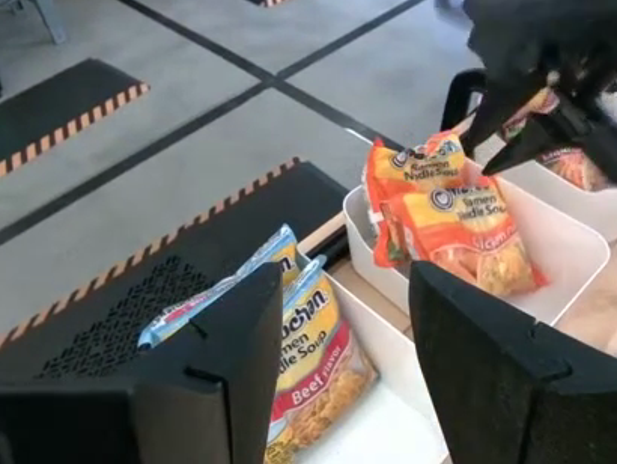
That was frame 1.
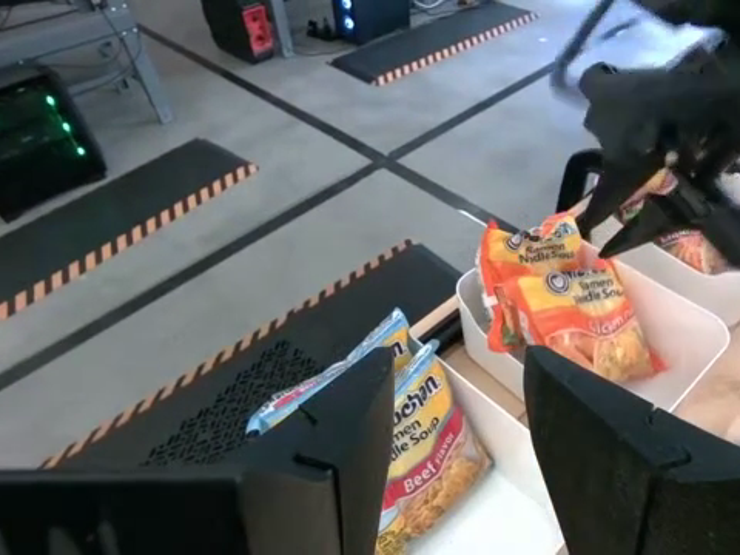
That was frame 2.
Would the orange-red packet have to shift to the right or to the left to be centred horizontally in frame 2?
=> left
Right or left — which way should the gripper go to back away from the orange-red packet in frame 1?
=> left
